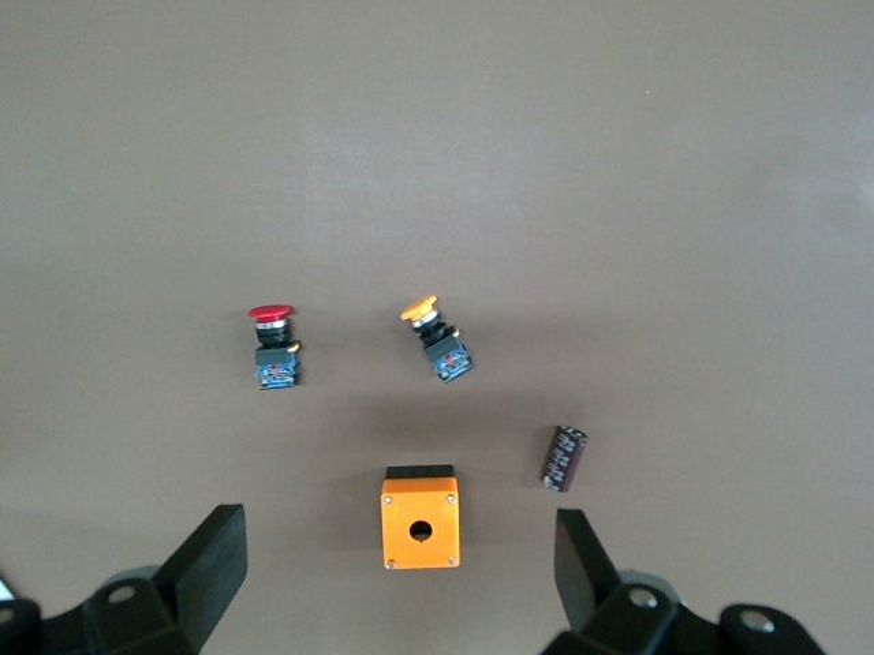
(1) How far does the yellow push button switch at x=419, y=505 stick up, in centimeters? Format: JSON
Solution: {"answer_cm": 6.2}
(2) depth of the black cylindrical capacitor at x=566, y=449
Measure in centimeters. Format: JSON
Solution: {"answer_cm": 52.8}
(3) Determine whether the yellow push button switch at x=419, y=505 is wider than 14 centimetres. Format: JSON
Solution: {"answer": false}
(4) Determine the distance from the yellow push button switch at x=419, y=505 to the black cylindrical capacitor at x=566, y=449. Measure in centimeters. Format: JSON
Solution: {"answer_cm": 15.5}
